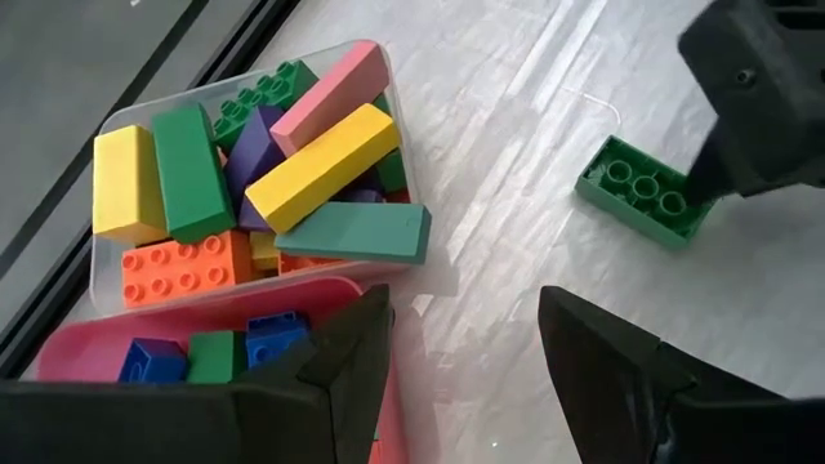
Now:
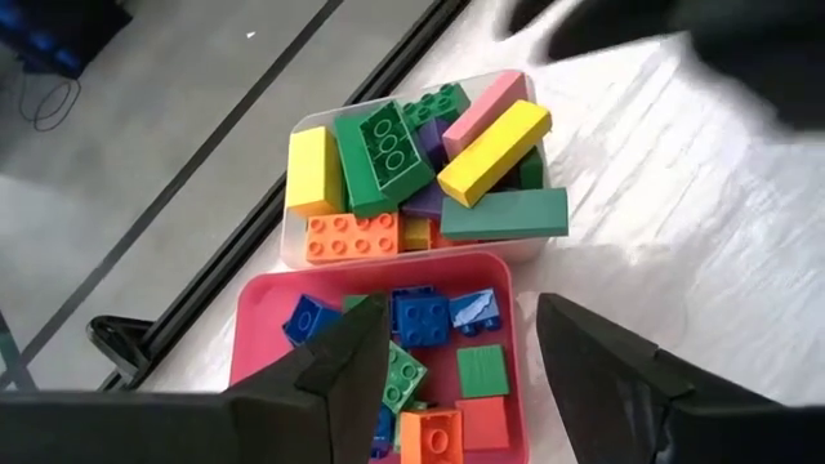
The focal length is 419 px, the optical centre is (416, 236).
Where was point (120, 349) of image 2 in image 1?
out of view
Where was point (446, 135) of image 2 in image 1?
[274, 130]
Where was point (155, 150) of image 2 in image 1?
[34, 144]
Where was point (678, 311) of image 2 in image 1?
hidden
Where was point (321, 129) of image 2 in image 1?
[132, 129]
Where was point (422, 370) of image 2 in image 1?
hidden
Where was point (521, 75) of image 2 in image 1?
[376, 47]
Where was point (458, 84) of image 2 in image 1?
[300, 61]
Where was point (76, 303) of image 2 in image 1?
out of view
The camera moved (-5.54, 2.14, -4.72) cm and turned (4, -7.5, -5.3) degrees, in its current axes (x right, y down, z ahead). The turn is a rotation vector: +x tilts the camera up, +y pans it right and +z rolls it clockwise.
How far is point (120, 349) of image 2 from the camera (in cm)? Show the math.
Same point in image 1: out of view, so can't triangulate
Depth ~ 35.5 cm
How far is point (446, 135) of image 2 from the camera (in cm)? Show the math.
Same point in image 1: (274, 130)
Lens distortion: small
Corrected for the turn = (274, 130) rotated by (-4, 7.5, 5.3) degrees = (343, 154)
Parallax in x = 343 - 446 = -103 px
Pixels from centre = 343 - 416 = -73 px
Depth = (focal length * move right - pixels from centre * move ahead) / parallax = (419 * (-5.54) - (-73) * (-4.72)) / (-103) = (-2321.26 - 344.56) / (-103) = -2665.82 / (-103) = 25.9 cm
